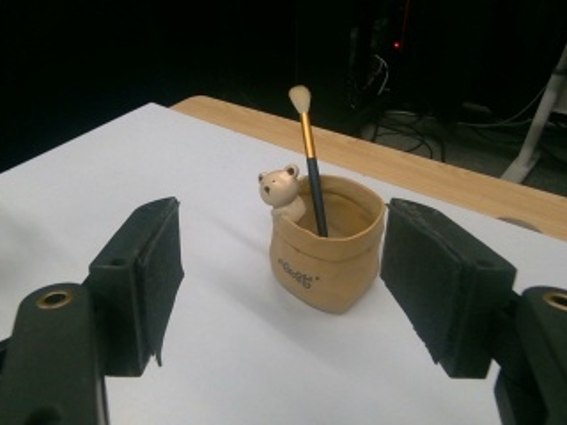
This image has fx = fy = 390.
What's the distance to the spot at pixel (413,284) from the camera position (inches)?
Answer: Estimated at 3.6 inches.
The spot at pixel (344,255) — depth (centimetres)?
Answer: The camera is 25.2 centimetres from the spot at pixel (344,255).
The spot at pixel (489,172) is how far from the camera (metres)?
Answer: Estimated at 1.582 metres.
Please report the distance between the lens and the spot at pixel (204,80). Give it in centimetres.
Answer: Close to 154.4 centimetres.
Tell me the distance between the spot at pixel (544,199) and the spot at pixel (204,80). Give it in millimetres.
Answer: Roughly 1376 millimetres in a straight line.
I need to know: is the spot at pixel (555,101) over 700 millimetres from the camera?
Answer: Yes.
